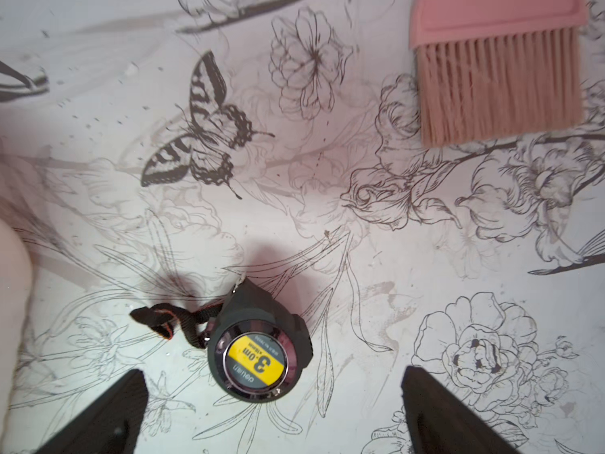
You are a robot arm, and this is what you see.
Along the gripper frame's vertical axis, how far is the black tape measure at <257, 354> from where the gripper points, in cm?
Down 4.6 centimeters.
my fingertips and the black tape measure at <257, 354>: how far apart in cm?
Roughly 7.0 centimeters.
